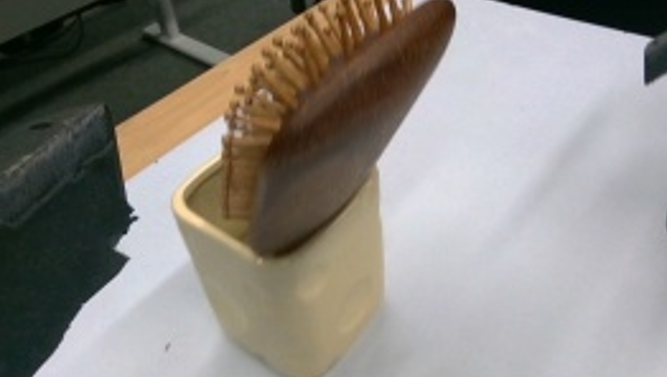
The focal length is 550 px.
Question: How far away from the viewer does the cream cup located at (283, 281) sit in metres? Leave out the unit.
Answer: 0.246

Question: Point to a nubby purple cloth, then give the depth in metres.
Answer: not in frame

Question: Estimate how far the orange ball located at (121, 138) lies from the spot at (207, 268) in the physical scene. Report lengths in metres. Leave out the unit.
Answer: no orange ball visible

